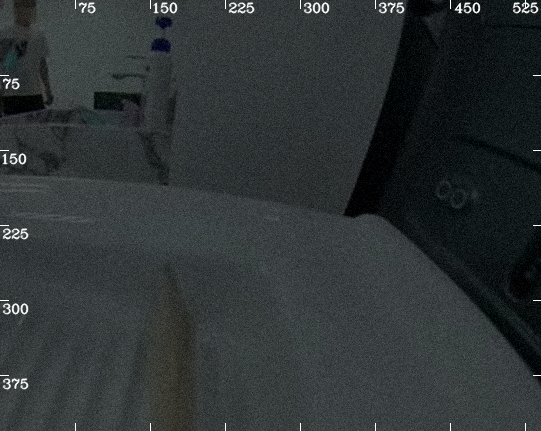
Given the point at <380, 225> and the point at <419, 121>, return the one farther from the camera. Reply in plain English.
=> The point at <419, 121> is further.
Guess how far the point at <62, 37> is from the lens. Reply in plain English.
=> 205.9 cm or so.
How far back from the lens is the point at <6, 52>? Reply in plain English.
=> I'd estimate 130.6 cm.
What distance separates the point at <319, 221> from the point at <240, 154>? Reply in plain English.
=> My estimate is 15.0 cm.
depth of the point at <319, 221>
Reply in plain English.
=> It's roughly 25.7 cm from the lens.
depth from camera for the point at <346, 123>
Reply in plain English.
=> About 37.3 cm.
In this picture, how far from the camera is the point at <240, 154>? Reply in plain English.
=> The camera is 36.1 cm from the point at <240, 154>.
